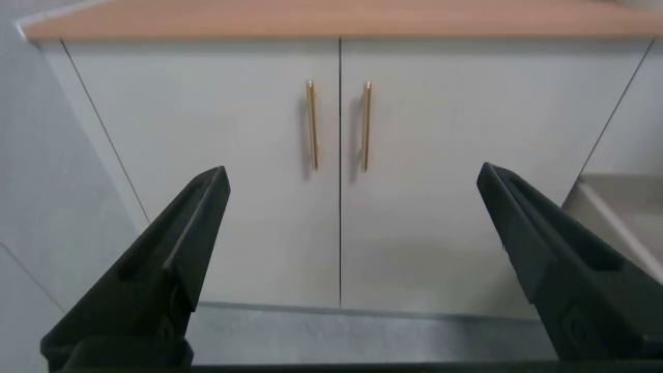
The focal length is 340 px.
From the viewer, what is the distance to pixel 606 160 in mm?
548

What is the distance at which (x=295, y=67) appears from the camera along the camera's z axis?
1.580 ft

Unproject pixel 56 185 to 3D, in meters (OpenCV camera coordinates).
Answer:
(-0.434, -0.010, 0.531)

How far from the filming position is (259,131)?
554mm

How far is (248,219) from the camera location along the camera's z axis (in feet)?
2.26

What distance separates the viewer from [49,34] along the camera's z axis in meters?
0.47

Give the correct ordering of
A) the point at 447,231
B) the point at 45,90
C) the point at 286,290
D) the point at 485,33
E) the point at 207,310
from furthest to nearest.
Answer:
the point at 207,310
the point at 286,290
the point at 447,231
the point at 45,90
the point at 485,33

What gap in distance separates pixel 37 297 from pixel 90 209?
0.524 feet

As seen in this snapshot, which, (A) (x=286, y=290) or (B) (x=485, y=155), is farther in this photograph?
(A) (x=286, y=290)

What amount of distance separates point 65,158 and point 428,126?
23.11 inches

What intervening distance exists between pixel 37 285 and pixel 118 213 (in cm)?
19.4

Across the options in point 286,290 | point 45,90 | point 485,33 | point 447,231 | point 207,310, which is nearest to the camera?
point 485,33

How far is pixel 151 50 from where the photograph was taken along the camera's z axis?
480 millimetres

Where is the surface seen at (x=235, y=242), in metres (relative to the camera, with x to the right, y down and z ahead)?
(-0.206, 0.111, 0.738)

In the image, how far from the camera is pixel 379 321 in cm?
97.8

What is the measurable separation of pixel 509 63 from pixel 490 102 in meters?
0.06

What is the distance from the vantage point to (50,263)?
0.53 m

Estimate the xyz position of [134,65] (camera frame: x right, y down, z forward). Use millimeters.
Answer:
(-291, -188, 497)

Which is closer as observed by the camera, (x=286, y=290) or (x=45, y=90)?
(x=45, y=90)

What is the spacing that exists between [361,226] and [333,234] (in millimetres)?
63

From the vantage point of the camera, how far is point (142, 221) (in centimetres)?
71.1

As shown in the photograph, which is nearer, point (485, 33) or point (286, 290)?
point (485, 33)

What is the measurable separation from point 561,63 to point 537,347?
0.80m
